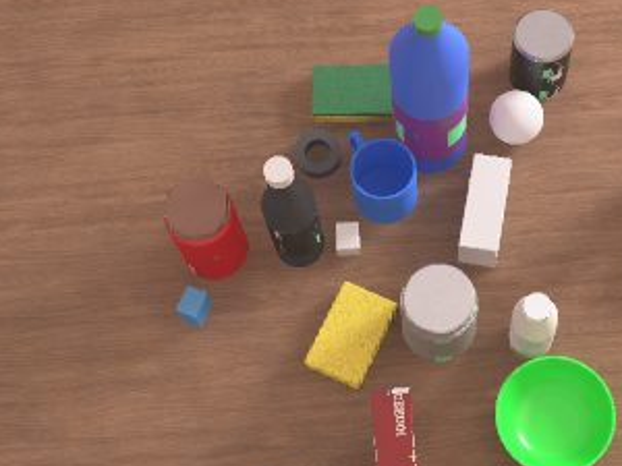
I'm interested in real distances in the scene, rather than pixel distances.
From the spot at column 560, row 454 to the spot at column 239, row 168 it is 1.7ft.
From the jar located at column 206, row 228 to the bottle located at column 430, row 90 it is 0.9ft.
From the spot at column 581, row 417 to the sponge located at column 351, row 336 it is 0.9ft.
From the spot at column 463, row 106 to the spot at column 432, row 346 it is 0.9ft.
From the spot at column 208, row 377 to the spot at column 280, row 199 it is 0.8ft.
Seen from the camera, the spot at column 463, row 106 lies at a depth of 4.8ft.
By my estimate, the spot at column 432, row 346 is 4.7ft from the camera.
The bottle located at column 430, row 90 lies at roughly 4.5ft from the camera.
